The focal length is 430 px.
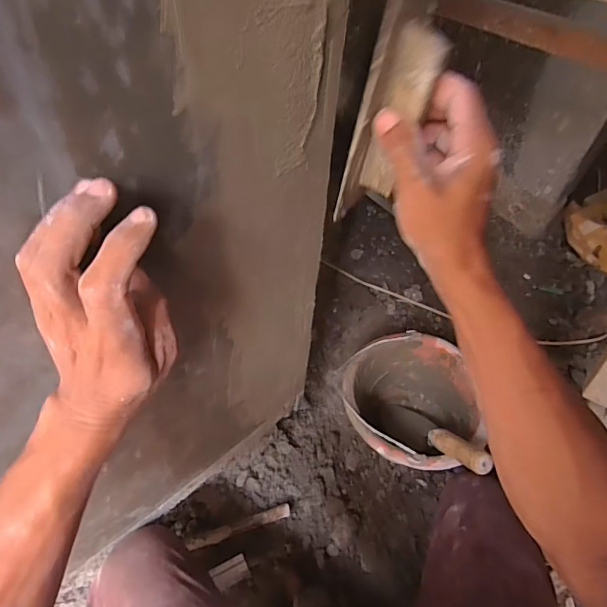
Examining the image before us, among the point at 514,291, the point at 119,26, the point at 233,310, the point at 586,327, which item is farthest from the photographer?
the point at 514,291

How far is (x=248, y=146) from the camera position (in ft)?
1.05

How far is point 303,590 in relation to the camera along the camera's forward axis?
2.368ft

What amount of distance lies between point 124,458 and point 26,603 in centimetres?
22.1

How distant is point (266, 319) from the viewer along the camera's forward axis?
50.2 centimetres

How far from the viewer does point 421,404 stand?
2.948ft

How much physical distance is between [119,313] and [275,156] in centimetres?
18.6

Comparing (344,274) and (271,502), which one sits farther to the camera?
(344,274)

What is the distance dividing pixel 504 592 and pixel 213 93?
0.60 m

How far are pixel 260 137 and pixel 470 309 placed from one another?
19.9 centimetres

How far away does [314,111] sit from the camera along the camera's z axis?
34.3 cm

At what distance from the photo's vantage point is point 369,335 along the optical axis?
1012 mm

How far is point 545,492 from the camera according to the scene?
0.31m

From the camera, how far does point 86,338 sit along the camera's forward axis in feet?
0.80

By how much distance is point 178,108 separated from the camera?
0.27 m

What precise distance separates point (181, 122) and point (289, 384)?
18.52 inches

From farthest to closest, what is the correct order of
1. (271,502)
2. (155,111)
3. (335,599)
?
(271,502) → (335,599) → (155,111)

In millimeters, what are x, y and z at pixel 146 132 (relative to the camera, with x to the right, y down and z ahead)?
(-96, -105, 264)

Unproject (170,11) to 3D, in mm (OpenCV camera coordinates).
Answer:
(-70, -155, 229)

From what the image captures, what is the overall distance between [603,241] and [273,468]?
1.03 meters

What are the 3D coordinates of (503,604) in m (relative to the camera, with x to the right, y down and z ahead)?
(0.230, 0.346, 0.498)

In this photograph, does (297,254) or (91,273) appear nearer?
(91,273)

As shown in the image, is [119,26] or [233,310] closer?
[119,26]
